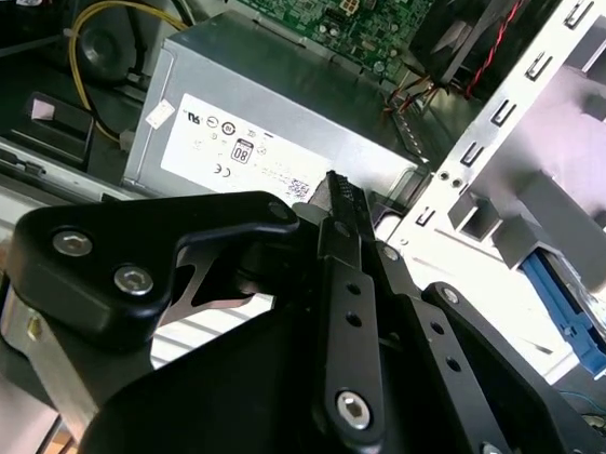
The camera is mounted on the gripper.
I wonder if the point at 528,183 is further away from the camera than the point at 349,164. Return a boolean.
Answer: true
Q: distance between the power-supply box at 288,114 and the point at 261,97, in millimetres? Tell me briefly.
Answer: approx 15 millimeters
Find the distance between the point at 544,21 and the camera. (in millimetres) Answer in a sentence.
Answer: I'd say 167 millimeters.
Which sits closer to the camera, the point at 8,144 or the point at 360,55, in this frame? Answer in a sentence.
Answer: That would be the point at 8,144.
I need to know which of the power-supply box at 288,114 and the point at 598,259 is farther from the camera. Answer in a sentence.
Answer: It's the point at 598,259.
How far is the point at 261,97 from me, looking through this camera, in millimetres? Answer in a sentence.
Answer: Its depth is about 199 millimeters.
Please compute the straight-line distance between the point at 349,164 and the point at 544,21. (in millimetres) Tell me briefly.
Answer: Best guess: 100 millimeters.
